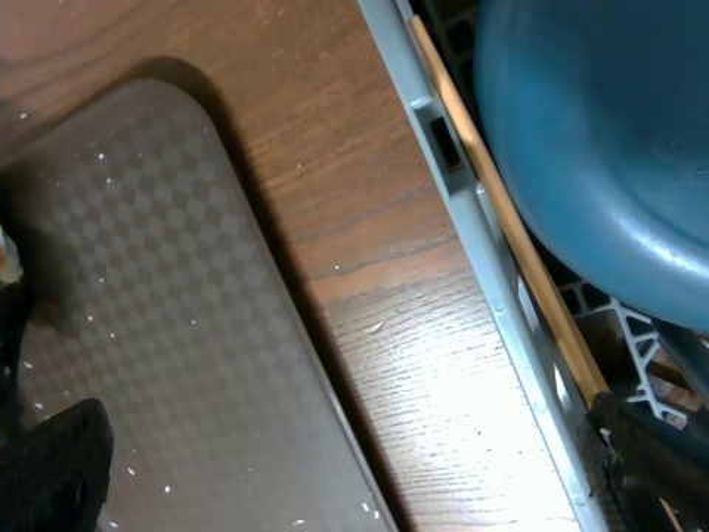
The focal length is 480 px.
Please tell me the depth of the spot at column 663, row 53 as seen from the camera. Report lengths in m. 0.129
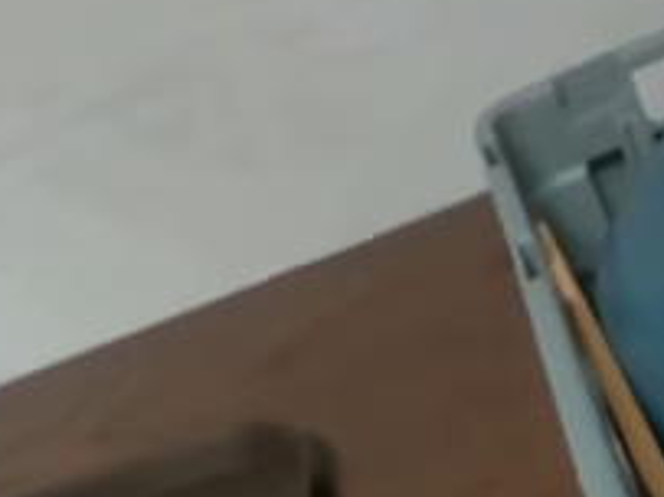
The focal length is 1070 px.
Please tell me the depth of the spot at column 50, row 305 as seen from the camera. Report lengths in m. 0.683
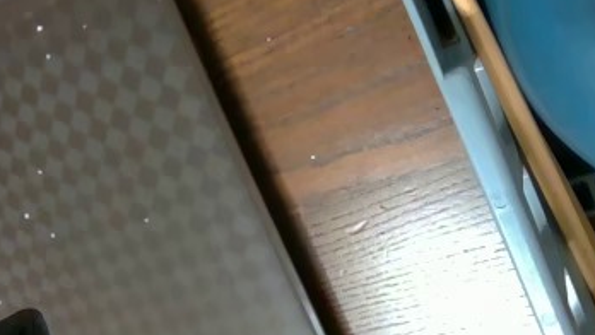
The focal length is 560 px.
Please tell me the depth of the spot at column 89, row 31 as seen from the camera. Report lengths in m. 0.301
